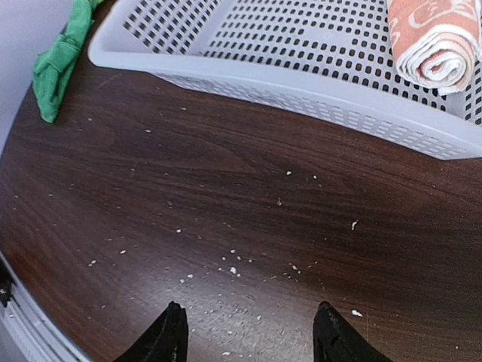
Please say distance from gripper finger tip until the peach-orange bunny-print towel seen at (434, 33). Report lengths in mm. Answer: I estimate 214mm.
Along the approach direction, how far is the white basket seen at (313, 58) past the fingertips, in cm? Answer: Approx. 18.6cm.
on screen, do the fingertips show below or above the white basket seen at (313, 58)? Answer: The fingertips appear below the white basket seen at (313, 58) in the shot.
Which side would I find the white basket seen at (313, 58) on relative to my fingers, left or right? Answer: Looks like right.
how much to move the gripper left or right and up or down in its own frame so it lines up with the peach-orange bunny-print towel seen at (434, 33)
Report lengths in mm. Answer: Shift 136mm to the right and 133mm up.
